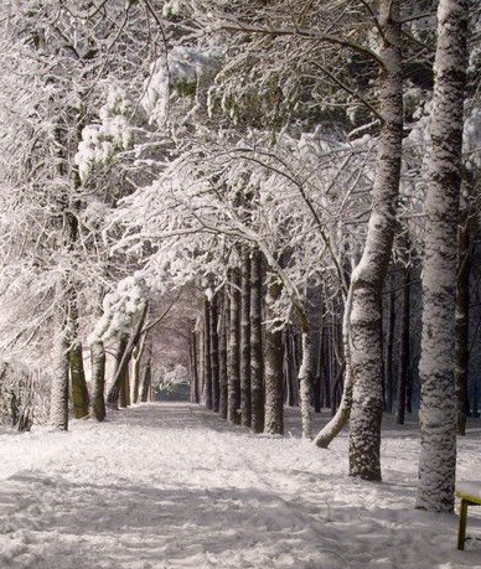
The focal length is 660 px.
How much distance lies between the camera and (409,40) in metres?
11.7

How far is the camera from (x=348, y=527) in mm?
6064

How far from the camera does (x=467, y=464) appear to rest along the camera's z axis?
440 inches

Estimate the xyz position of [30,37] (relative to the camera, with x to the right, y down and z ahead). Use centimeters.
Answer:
(-528, -621, 1739)

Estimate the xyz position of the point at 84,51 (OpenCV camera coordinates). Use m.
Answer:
(-3.19, -4.80, 14.16)

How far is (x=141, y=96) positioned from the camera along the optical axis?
41.7 ft

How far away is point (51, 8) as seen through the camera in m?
10.0

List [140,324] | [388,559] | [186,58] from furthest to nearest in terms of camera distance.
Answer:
[140,324], [186,58], [388,559]

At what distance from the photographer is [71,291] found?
18342 millimetres

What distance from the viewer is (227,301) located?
24.0 metres

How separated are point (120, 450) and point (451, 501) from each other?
6473 millimetres

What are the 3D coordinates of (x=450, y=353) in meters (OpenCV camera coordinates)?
(2.18, 0.73, 6.67)

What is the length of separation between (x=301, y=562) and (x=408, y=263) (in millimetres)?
9722

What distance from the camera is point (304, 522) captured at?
6.03 metres

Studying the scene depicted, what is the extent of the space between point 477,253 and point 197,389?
23890 millimetres

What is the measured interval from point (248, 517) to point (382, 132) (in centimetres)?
538

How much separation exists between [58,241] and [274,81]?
370 inches

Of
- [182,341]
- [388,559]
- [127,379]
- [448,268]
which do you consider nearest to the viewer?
[388,559]

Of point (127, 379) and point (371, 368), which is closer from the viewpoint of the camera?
point (371, 368)

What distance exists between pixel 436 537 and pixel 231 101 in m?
8.65

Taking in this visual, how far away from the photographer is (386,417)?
102 ft

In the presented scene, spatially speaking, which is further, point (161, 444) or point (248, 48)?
point (161, 444)

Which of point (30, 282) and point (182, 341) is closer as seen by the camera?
point (30, 282)
